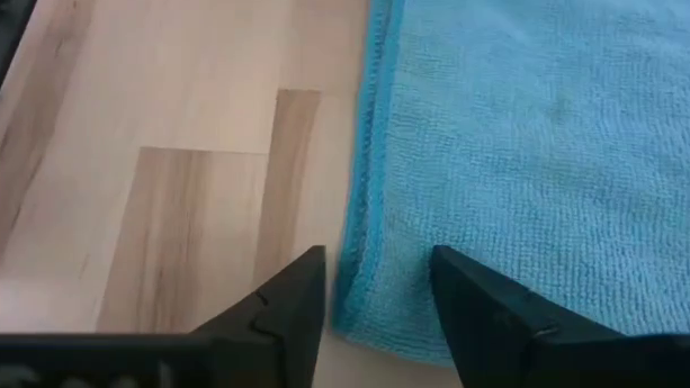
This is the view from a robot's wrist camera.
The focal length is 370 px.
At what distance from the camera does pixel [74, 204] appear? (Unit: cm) 11.9cm.
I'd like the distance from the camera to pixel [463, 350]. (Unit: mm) 85mm.
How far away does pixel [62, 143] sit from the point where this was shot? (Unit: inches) 5.0in.
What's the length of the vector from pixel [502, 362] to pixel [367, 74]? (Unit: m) 0.099m.
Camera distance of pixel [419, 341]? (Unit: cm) 10.5cm.
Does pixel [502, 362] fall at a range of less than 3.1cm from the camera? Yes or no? No.
